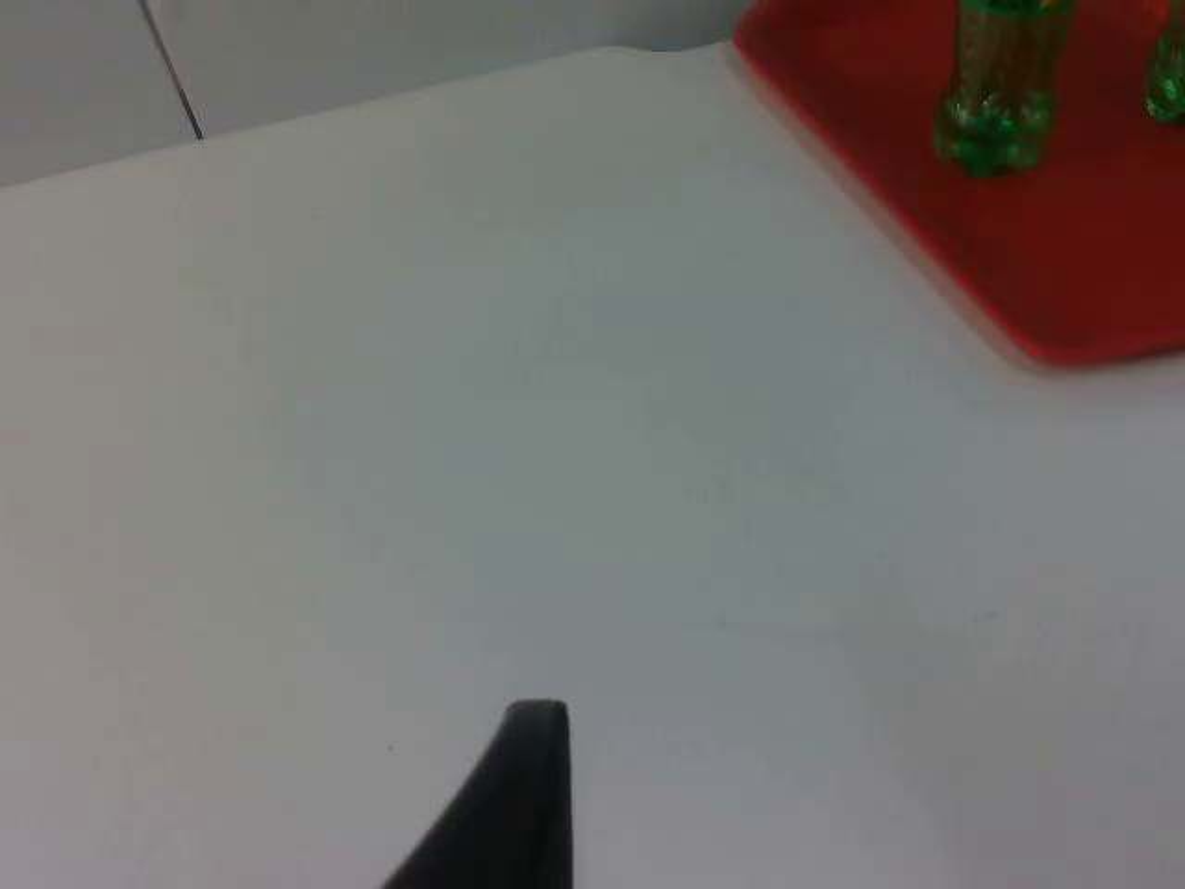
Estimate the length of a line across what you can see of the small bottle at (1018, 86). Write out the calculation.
Actual size ≈ 5.3 cm
Edge pixels: (954, 75), (1054, 93)
Apparent size = √((1054 − 954)² + (93 − 75)²) = 102 px
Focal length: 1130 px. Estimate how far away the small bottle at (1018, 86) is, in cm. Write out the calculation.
Distance from the camera = focal length × actual size ÷ apparent size = 1130 × 5.3 ÷ 102 = 58.7 cm
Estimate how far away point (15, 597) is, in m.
0.502
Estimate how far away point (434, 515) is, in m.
0.510
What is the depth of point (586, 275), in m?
0.608
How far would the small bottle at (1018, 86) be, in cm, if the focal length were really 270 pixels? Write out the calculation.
Distance from the camera = focal length × actual size ÷ apparent size = 270 × 5.3 ÷ 102 = 14.0 cm
